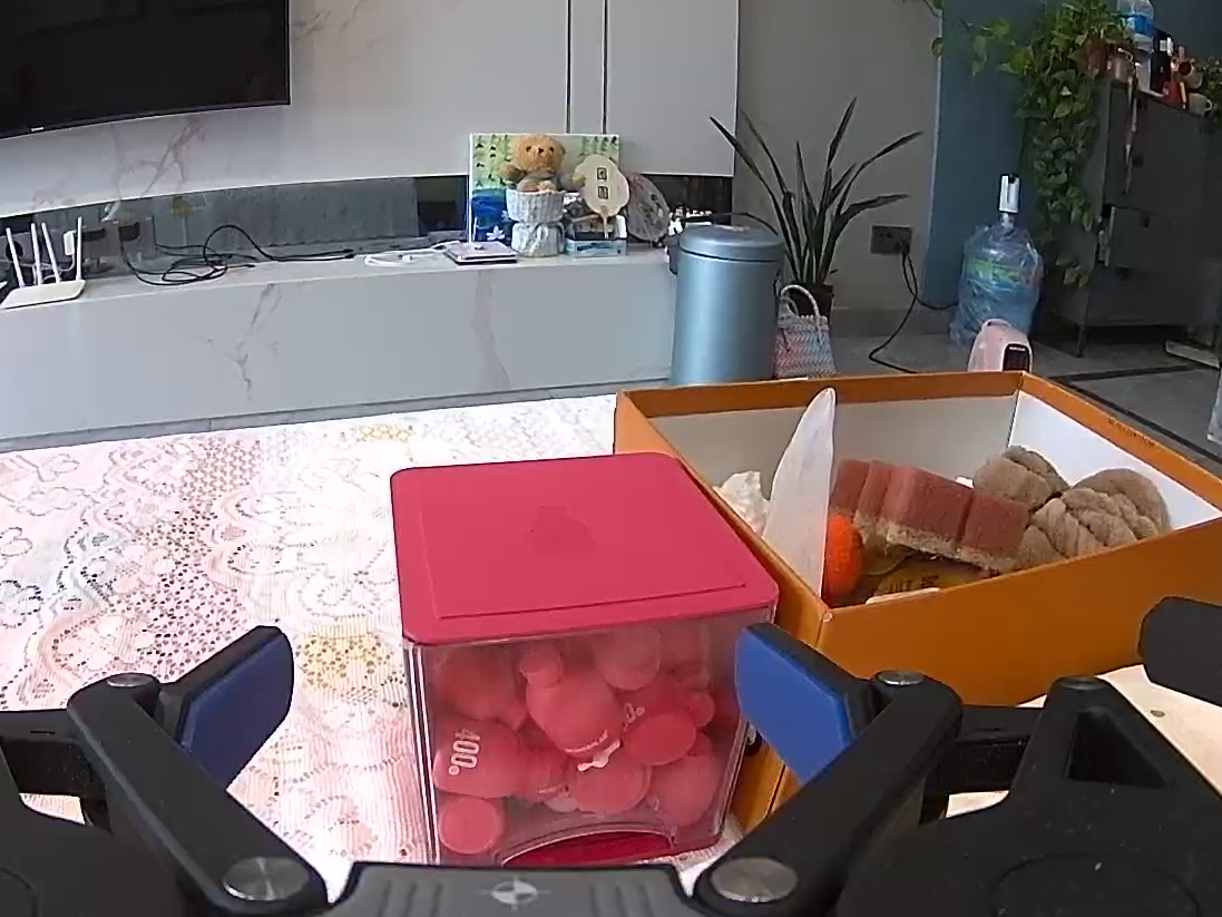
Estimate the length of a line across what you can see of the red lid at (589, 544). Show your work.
Actual span ≈ 11.0 cm
Endpoints: (397, 559), (735, 534)
Span in the image = √((735 - 397)² + (559 - 534)²) = 339 px
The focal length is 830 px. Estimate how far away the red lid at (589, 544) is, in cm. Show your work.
Distance = focal length × actual span / span in the image = 830 × 11.0 / 339 = 26.9 cm
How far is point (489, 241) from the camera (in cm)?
199.0
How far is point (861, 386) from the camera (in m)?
0.436
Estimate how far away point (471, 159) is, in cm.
193.4
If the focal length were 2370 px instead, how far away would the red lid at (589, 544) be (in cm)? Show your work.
Distance = focal length × actual span / span in the image = 2370 × 11.0 / 339 = 76.9 cm
